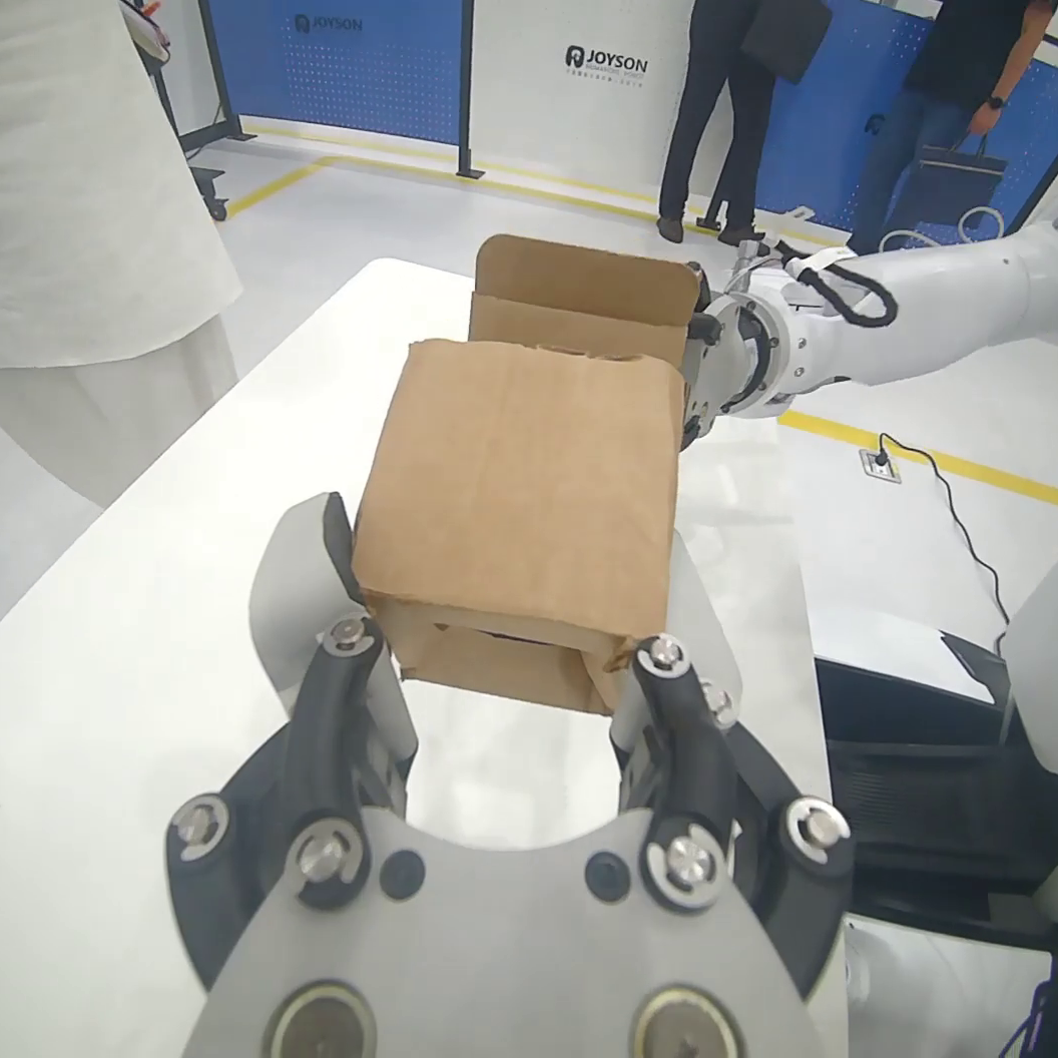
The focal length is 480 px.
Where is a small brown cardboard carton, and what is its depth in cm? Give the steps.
Pixel: (514, 523)
Opposite edges: (379, 445), (675, 495)
Size in the image = √((675 - 379)² + (495 - 445)²) = 300 px
Physical size ≈ 7.2 cm
Distance from the camera = focal length · physical size / size in the image = 480 · 7.2 / 300 = 11.5 cm
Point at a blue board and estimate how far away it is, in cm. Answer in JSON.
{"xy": [359, 64], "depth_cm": 250.5}
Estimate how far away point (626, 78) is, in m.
2.294
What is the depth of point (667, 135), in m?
2.433
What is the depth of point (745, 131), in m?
1.997
